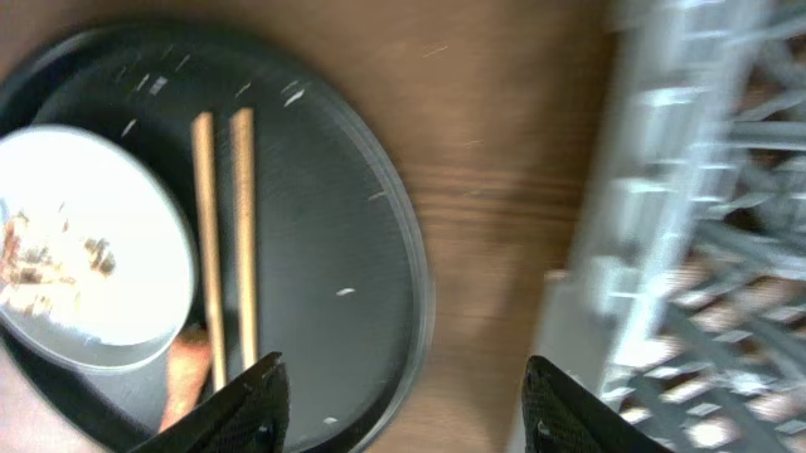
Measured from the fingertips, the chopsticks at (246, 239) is 23.3 centimetres away.
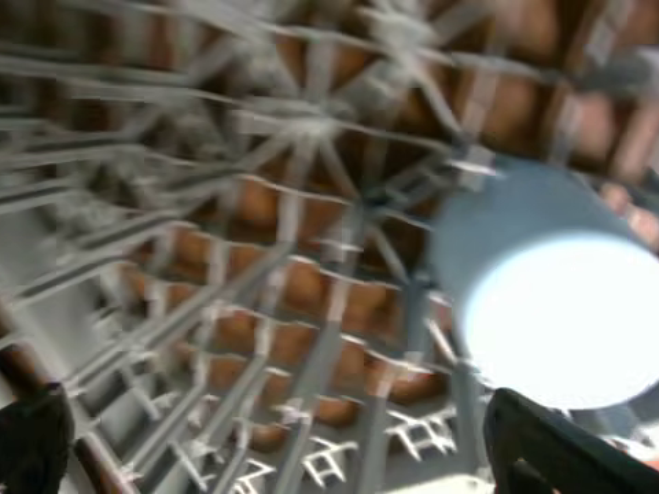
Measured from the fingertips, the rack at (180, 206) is 19.7 centimetres away.
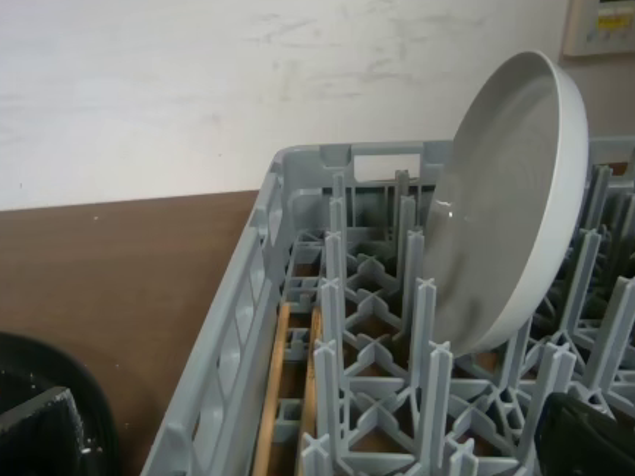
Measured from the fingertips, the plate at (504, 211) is 26.1 centimetres away.
